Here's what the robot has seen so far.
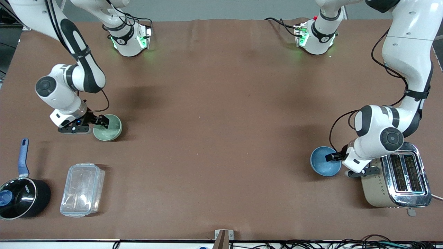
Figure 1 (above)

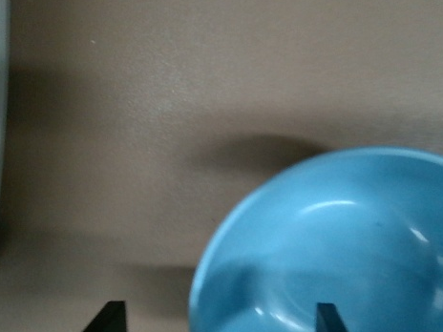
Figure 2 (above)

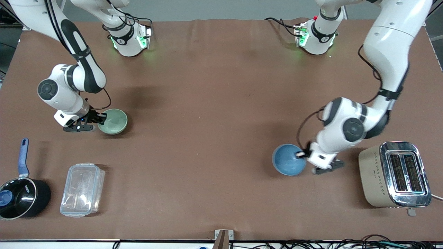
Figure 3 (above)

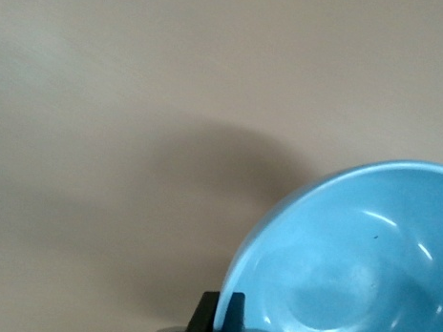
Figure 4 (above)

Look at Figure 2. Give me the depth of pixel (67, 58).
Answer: 0.175 metres
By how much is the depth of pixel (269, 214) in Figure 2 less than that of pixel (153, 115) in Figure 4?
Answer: 0.056 metres
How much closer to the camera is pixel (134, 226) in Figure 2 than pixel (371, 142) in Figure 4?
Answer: 0.045 metres
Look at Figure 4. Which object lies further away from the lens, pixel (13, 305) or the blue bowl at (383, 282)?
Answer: pixel (13, 305)
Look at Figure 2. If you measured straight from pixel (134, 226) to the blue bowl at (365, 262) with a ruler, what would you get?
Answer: 0.112 metres
